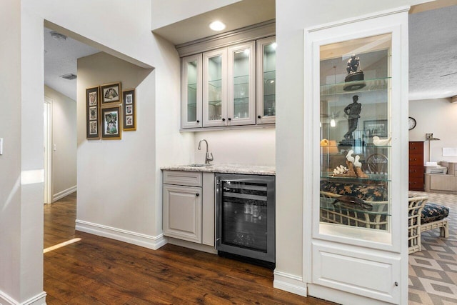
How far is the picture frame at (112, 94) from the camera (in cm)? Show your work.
Edges: (111, 83), (111, 103)
Physical size ≈ 25.7 cm
Apparent size = 103 − 83 = 20 px
Focal length ≈ 230 px
Depth = focal length × physical size ÷ apparent size = 230 × 25.7 ÷ 20 = 295.6 cm
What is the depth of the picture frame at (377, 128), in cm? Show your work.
Edges: (363, 128), (388, 128)
Physical size ≈ 18.7 cm
Apparent size = 388 − 363 = 25 px
Depth = focal length × physical size ÷ apparent size = 230 × 18.7 ÷ 25 = 172.0 cm
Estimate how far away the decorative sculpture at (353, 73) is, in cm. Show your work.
Edges: (352, 55), (356, 90)
Physical size ≈ 27.7 cm
Apparent size = √((356 − 352)² + (90 − 55)²) = 35 px
Depth = focal length × physical size ÷ apparent size = 230 × 27.7 ÷ 35 = 182.0 cm
